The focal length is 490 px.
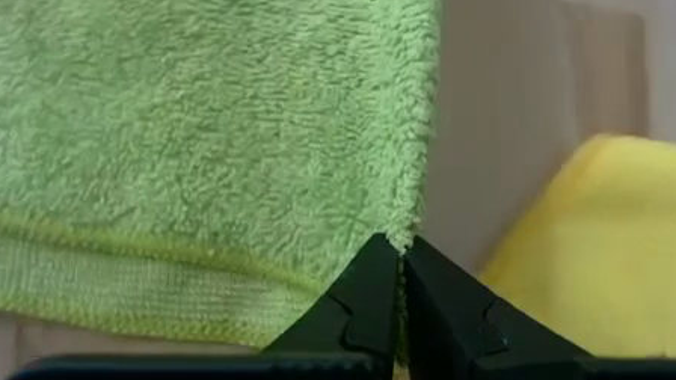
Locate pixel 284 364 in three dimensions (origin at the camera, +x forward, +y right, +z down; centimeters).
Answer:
(3.5, -0.4, 1.2)

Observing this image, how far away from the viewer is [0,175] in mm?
125

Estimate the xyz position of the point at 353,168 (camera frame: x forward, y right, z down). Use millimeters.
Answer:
(127, 4, -6)

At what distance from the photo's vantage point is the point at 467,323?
0.066m

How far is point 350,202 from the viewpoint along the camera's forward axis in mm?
125

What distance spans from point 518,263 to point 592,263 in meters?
0.021

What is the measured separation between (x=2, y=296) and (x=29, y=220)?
18 millimetres

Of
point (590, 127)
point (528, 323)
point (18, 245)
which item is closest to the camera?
point (528, 323)

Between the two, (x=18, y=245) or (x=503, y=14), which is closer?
(x=18, y=245)

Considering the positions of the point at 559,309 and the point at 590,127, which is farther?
the point at 590,127

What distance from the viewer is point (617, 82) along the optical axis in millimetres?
158

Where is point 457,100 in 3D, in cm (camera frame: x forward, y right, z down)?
(14.9, 3.7, -2.8)

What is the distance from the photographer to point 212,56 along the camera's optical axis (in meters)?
0.137

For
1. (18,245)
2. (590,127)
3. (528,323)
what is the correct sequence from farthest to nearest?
(590,127) → (18,245) → (528,323)

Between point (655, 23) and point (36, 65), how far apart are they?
20.0cm

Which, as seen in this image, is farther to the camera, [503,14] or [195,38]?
[503,14]

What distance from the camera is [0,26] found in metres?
0.134

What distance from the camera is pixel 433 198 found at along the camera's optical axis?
0.139 meters

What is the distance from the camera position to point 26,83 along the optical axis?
0.431 feet

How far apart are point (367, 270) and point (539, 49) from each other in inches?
4.50

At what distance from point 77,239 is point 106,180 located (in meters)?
0.016

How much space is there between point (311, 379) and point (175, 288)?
0.097m

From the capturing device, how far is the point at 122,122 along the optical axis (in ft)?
0.430
